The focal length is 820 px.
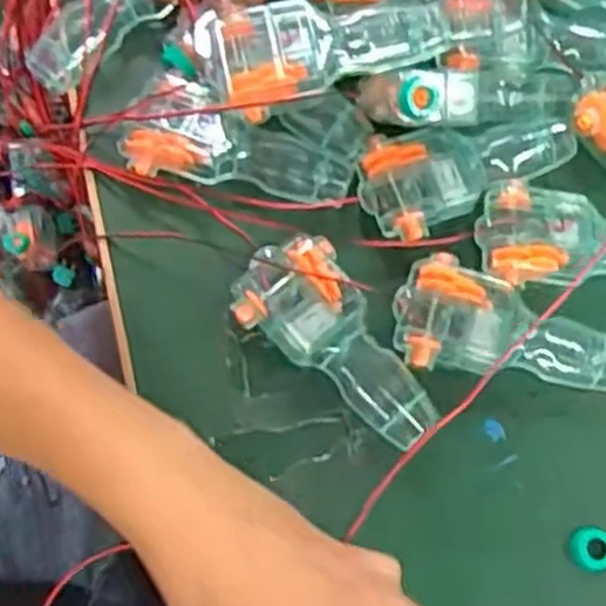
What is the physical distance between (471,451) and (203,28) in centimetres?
27.7

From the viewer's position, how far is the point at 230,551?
1.052 ft

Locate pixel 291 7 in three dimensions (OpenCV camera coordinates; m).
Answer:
(-0.005, -0.153, 0.433)

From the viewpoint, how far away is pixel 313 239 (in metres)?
0.431

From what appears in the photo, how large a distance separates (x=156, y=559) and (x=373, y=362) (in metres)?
0.151

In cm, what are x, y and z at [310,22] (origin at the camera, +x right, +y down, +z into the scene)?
(0.4, -14.5, 43.2)

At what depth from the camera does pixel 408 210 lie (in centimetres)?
44.5

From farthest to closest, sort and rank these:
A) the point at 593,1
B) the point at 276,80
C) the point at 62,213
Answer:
the point at 62,213 > the point at 593,1 > the point at 276,80

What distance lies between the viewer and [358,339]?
0.419 meters

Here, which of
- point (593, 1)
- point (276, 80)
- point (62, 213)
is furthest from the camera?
point (62, 213)

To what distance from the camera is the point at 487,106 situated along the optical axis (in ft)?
1.512

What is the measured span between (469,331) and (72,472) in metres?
0.208

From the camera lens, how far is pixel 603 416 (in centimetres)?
44.2

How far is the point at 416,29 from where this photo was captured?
0.437 metres

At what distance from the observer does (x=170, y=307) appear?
0.443 meters

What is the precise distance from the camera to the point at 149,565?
1.070 ft

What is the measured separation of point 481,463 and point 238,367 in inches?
5.49

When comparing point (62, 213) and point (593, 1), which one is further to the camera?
point (62, 213)

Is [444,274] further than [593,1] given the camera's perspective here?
No

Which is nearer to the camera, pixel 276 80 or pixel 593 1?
pixel 276 80

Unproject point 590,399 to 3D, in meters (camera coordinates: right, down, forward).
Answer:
(0.158, 0.053, 0.442)

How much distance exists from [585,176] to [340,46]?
6.33 inches

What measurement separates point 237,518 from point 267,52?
0.773 feet
